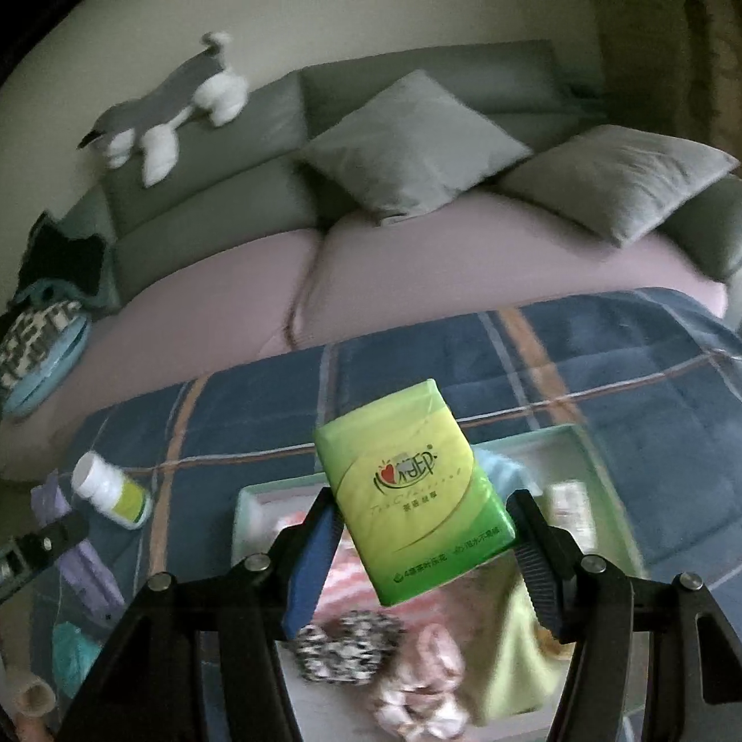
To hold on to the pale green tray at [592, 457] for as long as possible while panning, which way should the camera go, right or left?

Right

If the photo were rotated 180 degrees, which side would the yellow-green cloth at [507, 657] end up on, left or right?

Left

